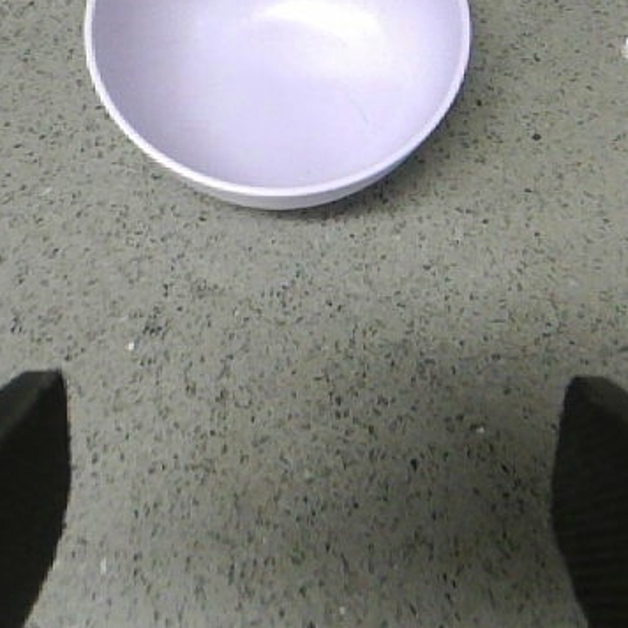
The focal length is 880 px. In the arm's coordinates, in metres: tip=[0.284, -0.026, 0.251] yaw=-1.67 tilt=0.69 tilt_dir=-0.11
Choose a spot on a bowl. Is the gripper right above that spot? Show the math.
Bowl: at (279, 18)
Where the gripper would land: (301, 481)
Error right in the image ≈ -0.013 m
Error up in the image ≈ 0.180 m
Image right, in the arm's axes = (cos(yaw), sin(yaw)) = (cos(-1.67), sin(-1.67)) = (-0.099, -0.995)
Image up, in the arm's axes = (-sin(yaw), cos(yaw)) = (0.995, -0.099)
Move = error right × image right + error up × image up = -0.013 × (-0.099, -0.995) + 0.180 × (0.995, -0.099) = (0.180, -0.005) m
Goal = tip + move = (0.284, -0.026) + (0.180, -0.005) = (0.464, -0.031) m
Length of the move = √(0.180² + (-0.005)²) = 0.180 m
Lined up (within 0.02 m)? 0.180 ≥ 0.02, so no
